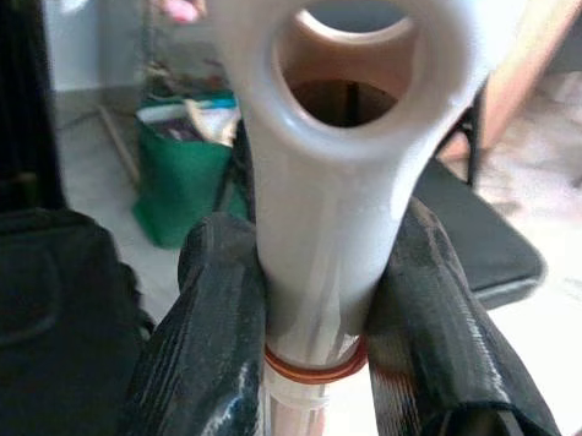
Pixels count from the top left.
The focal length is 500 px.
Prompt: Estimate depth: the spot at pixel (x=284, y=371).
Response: 9.7 centimeters.

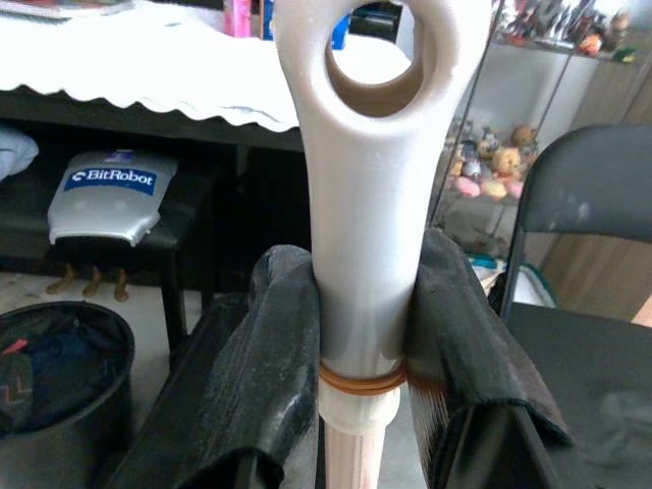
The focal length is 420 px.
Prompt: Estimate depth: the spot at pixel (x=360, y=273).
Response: 7.3 centimeters.

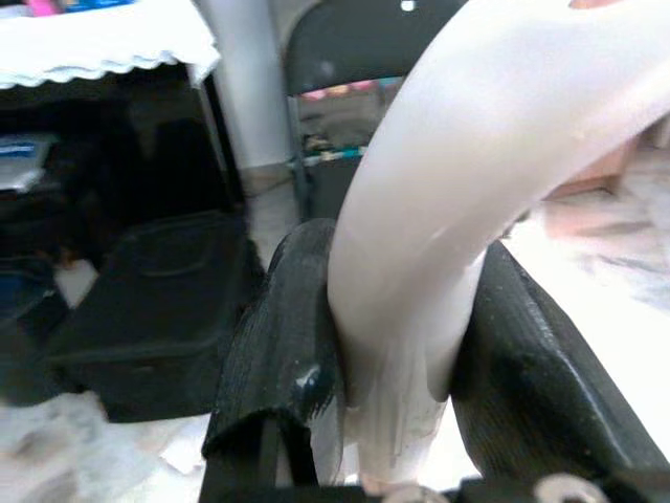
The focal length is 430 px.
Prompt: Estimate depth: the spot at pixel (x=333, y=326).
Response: 6.2 centimeters.

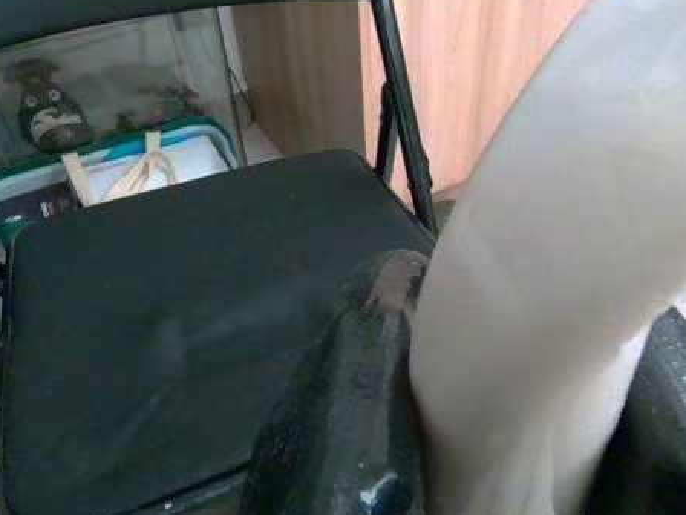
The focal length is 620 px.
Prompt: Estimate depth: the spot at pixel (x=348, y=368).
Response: 6.2 centimeters.

